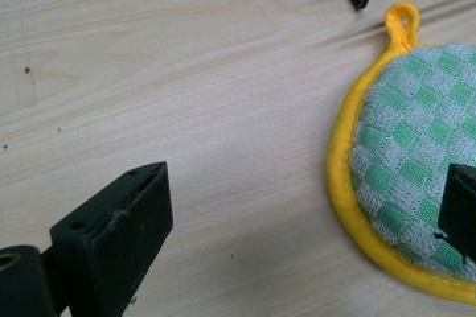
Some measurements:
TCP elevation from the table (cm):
2.9
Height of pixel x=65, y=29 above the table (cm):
0.0
